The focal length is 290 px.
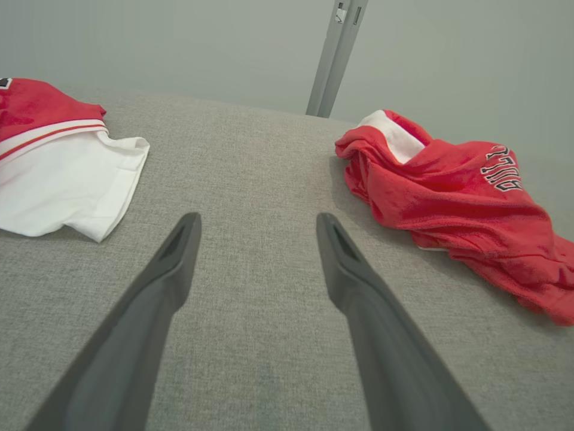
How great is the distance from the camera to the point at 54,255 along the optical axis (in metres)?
0.17

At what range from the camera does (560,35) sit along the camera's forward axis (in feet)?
2.34

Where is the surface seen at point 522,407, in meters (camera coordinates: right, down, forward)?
(0.136, 0.111, 0.181)

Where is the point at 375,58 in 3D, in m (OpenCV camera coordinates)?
(0.211, -0.374, 0.709)

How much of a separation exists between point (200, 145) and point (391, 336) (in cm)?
27.2

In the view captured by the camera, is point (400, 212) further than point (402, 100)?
No

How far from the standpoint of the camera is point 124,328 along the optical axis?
61 mm

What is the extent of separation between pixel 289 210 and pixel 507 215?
0.505 ft

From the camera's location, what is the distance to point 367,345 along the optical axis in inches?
2.73

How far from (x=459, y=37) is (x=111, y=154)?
800 millimetres

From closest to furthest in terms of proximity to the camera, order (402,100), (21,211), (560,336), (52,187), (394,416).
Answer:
(394,416) < (21,211) < (52,187) < (560,336) < (402,100)

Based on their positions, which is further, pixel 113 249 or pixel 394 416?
pixel 113 249

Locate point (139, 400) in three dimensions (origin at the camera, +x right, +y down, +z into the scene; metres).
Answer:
(-0.031, 0.040, 0.059)

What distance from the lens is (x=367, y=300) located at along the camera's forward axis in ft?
0.24

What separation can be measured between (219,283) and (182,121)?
8.80 inches

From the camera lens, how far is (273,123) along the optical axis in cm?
38.0

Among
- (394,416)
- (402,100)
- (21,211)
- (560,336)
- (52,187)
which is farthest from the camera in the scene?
(402,100)

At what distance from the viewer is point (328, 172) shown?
0.997 feet

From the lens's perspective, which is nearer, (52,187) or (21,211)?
(21,211)

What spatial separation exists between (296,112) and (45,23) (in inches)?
24.03

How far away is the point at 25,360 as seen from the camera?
0.427 ft

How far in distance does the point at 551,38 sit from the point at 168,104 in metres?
0.90

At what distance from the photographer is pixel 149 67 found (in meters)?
0.64
